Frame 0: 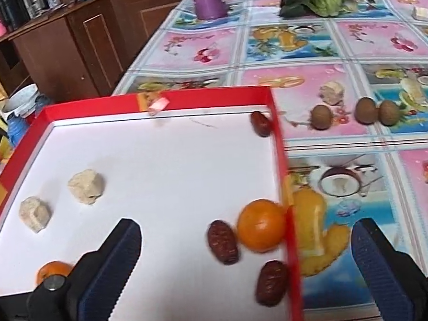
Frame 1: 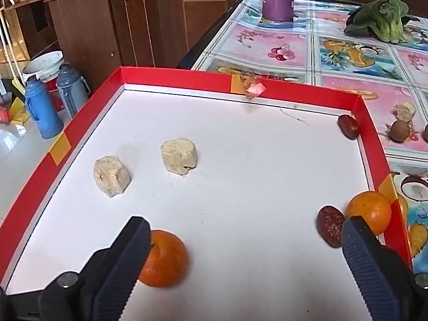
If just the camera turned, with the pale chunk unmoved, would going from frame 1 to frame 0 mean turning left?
no

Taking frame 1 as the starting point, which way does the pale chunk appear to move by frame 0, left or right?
left

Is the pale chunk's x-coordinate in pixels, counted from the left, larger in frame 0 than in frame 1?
no

